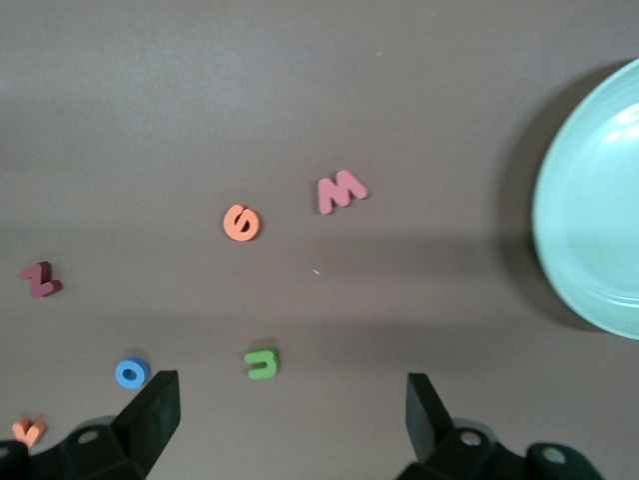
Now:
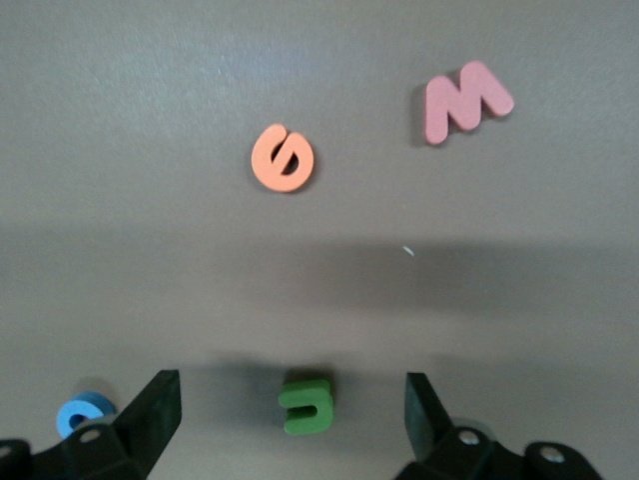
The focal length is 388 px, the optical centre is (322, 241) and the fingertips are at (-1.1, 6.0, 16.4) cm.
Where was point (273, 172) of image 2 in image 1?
[236, 230]
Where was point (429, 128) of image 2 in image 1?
[321, 205]
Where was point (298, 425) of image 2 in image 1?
[256, 373]
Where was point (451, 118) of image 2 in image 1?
[333, 200]
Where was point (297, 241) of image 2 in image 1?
[252, 267]
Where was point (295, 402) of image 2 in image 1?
[254, 359]
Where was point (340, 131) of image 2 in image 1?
[273, 206]
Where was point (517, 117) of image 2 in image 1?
[371, 198]
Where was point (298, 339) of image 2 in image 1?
[255, 323]
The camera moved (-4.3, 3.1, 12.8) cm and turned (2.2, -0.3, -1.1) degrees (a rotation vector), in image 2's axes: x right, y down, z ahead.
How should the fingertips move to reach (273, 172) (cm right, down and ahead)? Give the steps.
Match in image 1: (236, 230)
Lens distortion: small
Corrected for the turn = (236, 230) rotated by (-2.2, 0.3, 1.1) degrees = (238, 243)
Disparity in y = 243 - 172 = 71 px
Pixels from centre = 243 - 241 = 2 px
Depth = (focal length * move down - pixels from centre * move ahead) / disparity = (388 * 3.1 - 2 * 12.8) / 71 = (1202.8 - 25.6) / 71 = 1177.2 / 71 = 16.6 cm
Right of the camera = (x - centre x) * depth / focal length = (273 - 322) * 16.6 / 388 = -2.1 cm
Down from the camera = (y - centre y) * depth / focal length = (172 - 241) * 16.6 / 388 = -3.0 cm
Offset = (right, down, depth) - fingertips = (-2.1, -3.0, 16.6) - (-1.1, 6.0, 16.4) = (-1.0, -9.0, 0.2) cm
Between the fingers? no
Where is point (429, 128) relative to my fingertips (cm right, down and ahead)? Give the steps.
Match in image 1: (321, 205)
Lens distortion: small
Corrected for the turn = (321, 205) rotated by (-2.2, 0.3, 1.1) degrees = (324, 220)
Disparity in x = 324 - 429 = -105 px
Pixels from centre = 324 - 322 = 2 px
Depth = (focal length * move right - pixels from centre * move ahead) / disparity = (388 * (-4.3) - 2 * 12.8) / (-105) = (-1668.4 - 25.6) / (-105) = -1694 / (-105) = 16.1 cm
Right of the camera = (x - centre x) * depth / focal length = (429 - 322) * 16.1 / 388 = 4.4 cm
Down from the camera = (y - centre y) * depth / focal length = (128 - 241) * 16.1 / 388 = -4.7 cm
Offset = (right, down, depth) - fingertips = (4.4, -4.7, 16.1) - (-1.1, 6.0, 16.4) = (5.5, -10.7, -0.3) cm
Between the fingers? no
